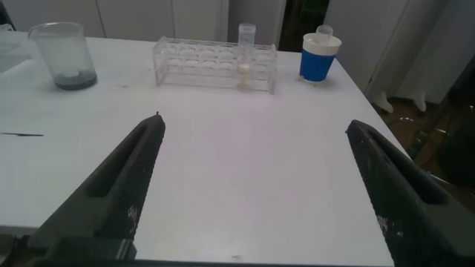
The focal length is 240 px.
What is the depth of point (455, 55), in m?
1.576
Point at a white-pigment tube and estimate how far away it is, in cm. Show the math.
Position in the image: (246, 54)
Edges: (243, 90), (247, 24)
Span in pixels = sqrt((247 - 243)^2 + (90 - 24)^2) = 66 px
Actual span: about 12.3 cm
Distance = focal length * actual span / span in pixels = 240 * 12.3 / 66 = 44.7 cm
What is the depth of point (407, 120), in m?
1.676
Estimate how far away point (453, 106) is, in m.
0.932
